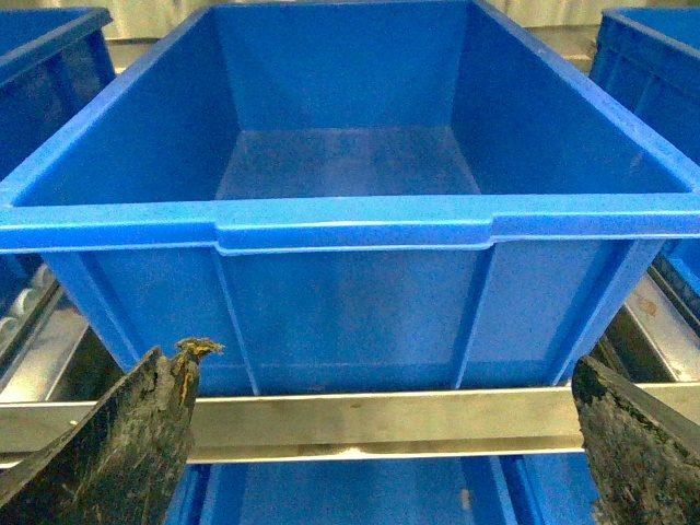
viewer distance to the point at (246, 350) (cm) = 25.5
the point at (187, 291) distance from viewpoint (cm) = 22.4
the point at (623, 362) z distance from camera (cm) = 33.7
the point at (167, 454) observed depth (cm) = 8.6
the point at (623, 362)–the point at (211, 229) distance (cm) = 32.5
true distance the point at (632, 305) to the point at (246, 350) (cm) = 31.4
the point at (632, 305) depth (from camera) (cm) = 35.9
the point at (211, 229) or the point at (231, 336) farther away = point at (231, 336)
